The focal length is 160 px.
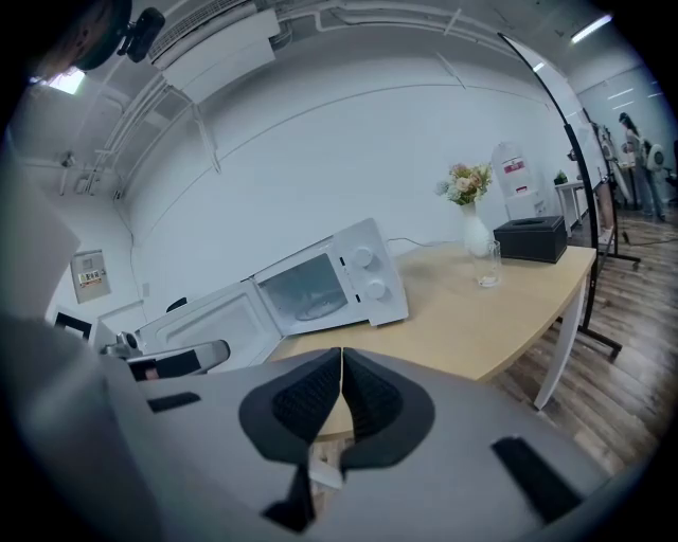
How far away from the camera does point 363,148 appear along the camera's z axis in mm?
1046

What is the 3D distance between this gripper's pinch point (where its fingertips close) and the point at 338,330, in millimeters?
379

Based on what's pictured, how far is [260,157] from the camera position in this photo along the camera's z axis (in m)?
1.06

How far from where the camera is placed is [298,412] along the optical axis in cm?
6.3

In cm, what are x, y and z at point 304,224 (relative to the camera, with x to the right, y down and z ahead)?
(-27.3, -33.5, 113.4)

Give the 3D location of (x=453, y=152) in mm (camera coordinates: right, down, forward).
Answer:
(966, -1012, 1018)

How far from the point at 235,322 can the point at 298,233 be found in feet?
2.81

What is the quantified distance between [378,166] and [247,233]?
1.14 metres

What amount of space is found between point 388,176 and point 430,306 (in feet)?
3.51

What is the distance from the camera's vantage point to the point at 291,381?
66 mm

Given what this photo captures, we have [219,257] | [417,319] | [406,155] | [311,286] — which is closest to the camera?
[417,319]

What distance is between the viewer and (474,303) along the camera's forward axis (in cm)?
29.8

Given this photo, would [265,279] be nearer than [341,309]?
No

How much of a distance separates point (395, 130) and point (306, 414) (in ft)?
5.27

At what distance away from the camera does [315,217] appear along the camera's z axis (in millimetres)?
1126

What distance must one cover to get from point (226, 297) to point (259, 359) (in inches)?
8.07

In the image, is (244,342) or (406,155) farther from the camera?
(406,155)

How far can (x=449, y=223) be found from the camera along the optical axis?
43.98 inches

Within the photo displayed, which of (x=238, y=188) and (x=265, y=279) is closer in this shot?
(x=265, y=279)

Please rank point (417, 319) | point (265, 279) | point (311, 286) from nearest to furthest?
point (417, 319) → point (265, 279) → point (311, 286)

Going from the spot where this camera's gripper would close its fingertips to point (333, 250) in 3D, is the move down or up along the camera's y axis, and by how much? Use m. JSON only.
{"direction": "up", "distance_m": 0.102}

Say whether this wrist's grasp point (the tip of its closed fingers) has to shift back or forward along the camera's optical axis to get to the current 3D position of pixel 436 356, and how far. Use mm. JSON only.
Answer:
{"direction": "forward", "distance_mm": 123}

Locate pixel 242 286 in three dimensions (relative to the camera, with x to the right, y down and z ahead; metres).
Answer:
(-0.309, 0.050, 0.447)

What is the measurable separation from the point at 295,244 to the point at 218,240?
0.70 meters

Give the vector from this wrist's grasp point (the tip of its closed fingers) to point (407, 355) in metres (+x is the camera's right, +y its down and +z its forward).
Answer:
(0.129, 0.105, 0.158)

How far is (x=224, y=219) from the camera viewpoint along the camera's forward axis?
113.1 cm

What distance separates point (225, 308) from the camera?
37.9 centimetres
